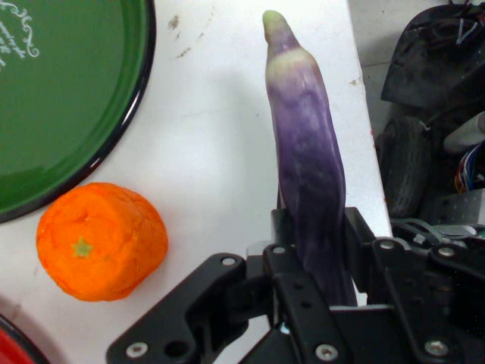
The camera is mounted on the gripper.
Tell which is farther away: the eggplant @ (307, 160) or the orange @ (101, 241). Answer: The orange.
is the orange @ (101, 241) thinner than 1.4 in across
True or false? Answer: False.
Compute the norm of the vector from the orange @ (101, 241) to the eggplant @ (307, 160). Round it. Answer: 0.11 m.
